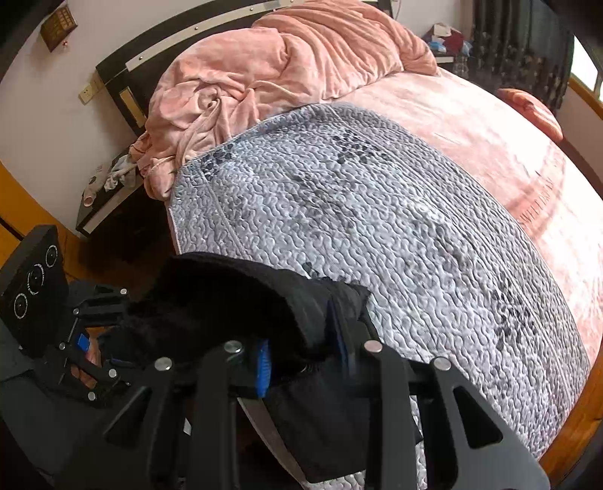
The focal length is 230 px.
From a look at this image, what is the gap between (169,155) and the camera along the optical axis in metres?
0.610

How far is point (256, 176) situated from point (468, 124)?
0.842m

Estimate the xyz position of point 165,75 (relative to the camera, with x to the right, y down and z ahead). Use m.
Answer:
(-0.443, -0.552, 0.490)

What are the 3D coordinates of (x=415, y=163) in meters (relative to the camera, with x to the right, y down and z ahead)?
(0.316, -0.236, 0.567)

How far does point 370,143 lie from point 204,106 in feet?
1.738

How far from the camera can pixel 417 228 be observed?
18.70 inches

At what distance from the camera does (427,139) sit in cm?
61.7

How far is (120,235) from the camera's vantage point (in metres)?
1.019

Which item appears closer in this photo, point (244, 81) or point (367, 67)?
point (244, 81)

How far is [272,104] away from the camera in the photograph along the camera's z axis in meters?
0.640

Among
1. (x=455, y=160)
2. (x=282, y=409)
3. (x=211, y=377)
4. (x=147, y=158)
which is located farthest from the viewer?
(x=147, y=158)

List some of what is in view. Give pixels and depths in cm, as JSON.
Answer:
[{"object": "quilt", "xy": [377, 233], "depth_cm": 48.5}]

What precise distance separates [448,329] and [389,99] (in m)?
0.872

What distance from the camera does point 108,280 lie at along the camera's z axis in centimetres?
112.2

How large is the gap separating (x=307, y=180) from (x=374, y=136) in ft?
0.901

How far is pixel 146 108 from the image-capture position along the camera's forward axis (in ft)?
2.836

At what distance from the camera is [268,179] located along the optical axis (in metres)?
0.616

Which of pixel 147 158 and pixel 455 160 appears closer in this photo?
pixel 455 160
